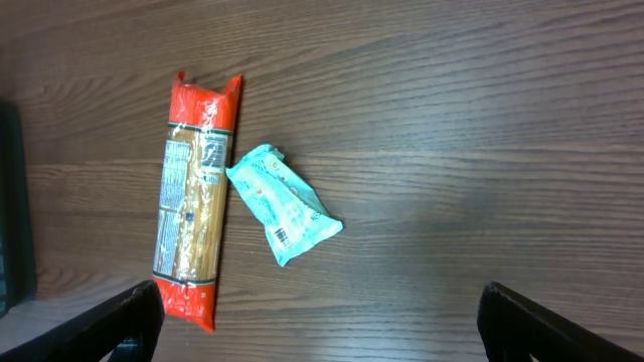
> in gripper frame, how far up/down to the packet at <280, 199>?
Down 0.098 m
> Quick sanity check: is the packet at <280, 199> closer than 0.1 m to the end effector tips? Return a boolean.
False
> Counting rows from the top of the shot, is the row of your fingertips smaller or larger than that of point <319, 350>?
Smaller
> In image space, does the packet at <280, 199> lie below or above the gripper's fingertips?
Above
